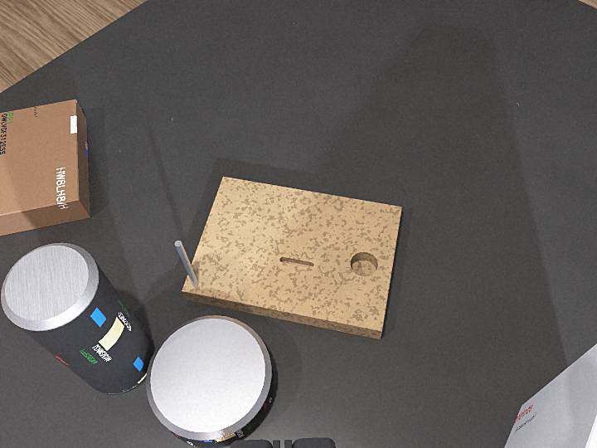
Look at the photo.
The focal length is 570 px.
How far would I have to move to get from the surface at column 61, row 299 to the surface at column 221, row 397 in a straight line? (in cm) 12.6 centimeters.
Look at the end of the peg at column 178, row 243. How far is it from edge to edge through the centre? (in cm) 0.5 centimeters.
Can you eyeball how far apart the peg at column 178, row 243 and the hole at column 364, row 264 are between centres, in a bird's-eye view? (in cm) 13.0 centimeters.
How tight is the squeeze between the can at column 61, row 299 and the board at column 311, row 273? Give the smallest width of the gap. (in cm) 3.8 centimeters.
